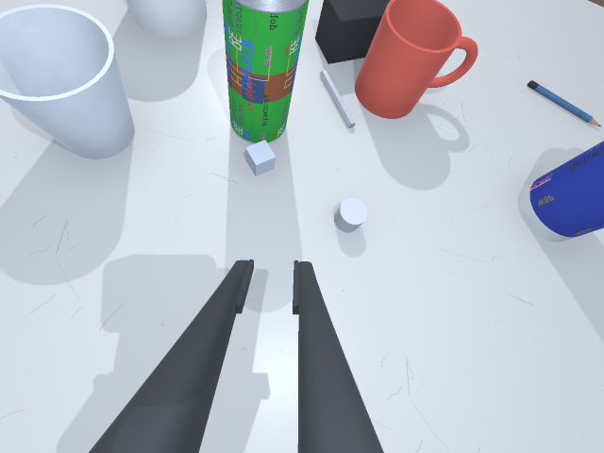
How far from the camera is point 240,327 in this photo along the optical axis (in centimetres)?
24.1

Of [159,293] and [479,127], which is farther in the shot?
[479,127]

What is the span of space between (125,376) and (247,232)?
0.13 metres

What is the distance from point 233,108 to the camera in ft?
0.87

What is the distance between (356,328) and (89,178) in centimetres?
24.9

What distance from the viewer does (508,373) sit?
0.860ft

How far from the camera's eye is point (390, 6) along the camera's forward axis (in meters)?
0.27

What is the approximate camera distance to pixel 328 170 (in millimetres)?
302

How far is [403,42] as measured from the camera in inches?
10.25

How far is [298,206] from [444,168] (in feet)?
0.52

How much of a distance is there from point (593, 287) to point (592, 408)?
108 mm

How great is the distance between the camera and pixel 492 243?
0.996 ft

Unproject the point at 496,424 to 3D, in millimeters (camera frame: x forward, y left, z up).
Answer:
(247, -151, -153)

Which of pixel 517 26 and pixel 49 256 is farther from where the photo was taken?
pixel 517 26

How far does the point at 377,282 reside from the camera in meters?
0.27

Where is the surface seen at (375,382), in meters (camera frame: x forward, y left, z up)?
(0.243, -0.056, -0.119)

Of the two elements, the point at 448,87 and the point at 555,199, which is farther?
the point at 448,87
